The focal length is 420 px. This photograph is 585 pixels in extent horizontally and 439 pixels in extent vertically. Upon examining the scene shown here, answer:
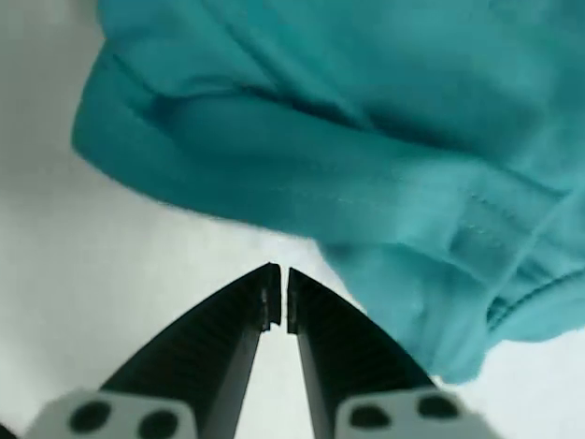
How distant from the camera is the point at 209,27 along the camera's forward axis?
115 mm

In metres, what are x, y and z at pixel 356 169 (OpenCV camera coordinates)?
(0.019, -0.015, 0.124)

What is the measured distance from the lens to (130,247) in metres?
0.16

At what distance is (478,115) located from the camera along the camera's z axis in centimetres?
11.9

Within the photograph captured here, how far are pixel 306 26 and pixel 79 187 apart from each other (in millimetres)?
93

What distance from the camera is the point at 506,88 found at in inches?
4.52

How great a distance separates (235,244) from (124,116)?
0.06 metres

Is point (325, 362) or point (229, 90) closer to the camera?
point (325, 362)

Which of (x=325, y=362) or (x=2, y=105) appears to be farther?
(x=2, y=105)

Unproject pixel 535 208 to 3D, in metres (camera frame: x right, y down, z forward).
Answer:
(0.076, -0.003, 0.130)

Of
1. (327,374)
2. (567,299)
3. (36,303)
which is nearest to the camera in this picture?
(327,374)

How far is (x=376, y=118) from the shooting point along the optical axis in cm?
12.4

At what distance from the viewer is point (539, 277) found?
0.465 ft

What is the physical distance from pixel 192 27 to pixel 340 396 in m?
0.10

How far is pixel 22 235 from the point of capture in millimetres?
158

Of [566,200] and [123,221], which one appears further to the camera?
[123,221]

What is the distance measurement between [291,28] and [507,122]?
0.07 meters

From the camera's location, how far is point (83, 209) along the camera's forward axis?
15.1 cm

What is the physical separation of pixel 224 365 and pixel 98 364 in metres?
0.13

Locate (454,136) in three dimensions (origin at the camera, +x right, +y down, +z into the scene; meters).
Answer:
(0.048, -0.024, 0.123)

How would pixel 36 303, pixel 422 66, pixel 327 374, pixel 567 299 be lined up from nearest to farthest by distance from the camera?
pixel 327 374 < pixel 422 66 < pixel 567 299 < pixel 36 303

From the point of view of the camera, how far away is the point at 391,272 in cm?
14.5

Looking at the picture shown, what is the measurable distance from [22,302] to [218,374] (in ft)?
0.42
